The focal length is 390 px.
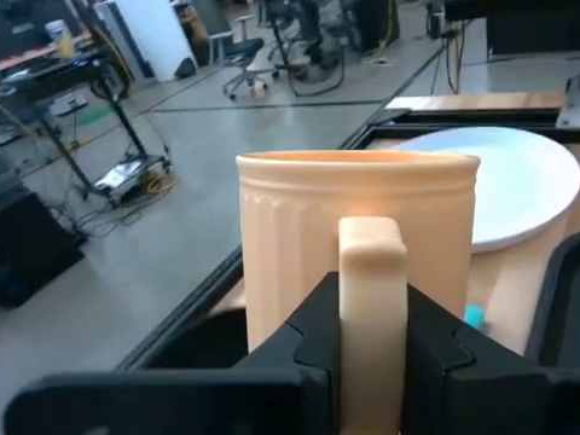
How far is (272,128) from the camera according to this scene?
11.446ft

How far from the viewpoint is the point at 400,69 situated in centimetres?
375.5

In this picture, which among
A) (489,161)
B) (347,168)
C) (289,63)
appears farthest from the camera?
(289,63)

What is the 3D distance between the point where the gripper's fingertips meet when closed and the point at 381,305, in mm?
34

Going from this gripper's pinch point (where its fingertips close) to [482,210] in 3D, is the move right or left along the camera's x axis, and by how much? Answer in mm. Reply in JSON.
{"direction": "right", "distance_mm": 207}

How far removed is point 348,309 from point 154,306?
6.840 feet

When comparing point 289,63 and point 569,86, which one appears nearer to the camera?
point 569,86

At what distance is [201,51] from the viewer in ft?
19.249

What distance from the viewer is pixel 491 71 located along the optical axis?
3.142 metres

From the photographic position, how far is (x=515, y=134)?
1.646 ft

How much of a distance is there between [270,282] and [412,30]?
16.314ft

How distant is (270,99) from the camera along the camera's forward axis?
13.681 feet

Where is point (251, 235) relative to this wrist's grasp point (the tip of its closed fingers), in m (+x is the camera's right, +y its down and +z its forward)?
(-0.032, -0.015, 0.013)

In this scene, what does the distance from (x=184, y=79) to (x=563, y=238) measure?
616.1 centimetres

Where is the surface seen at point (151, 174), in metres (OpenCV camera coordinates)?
(-1.100, -0.344, 3.254)

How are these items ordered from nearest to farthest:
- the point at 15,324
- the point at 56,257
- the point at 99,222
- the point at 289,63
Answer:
1. the point at 15,324
2. the point at 56,257
3. the point at 99,222
4. the point at 289,63

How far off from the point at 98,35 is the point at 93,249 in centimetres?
146.6

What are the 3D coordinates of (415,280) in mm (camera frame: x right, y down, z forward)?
(36, 18, 110)

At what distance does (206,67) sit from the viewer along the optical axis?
19.971 ft

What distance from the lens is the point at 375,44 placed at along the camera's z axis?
418.6 cm

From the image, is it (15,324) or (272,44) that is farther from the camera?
(272,44)

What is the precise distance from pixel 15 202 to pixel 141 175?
1011 millimetres

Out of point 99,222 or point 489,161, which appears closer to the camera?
point 489,161

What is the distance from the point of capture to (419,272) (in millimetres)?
110

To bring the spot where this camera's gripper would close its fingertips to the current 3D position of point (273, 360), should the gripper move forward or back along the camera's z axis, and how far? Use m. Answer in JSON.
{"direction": "back", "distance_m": 0.047}

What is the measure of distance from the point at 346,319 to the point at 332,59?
4.380 meters

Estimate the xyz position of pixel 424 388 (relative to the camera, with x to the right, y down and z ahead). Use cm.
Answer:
(2.4, 3.0, 6.6)
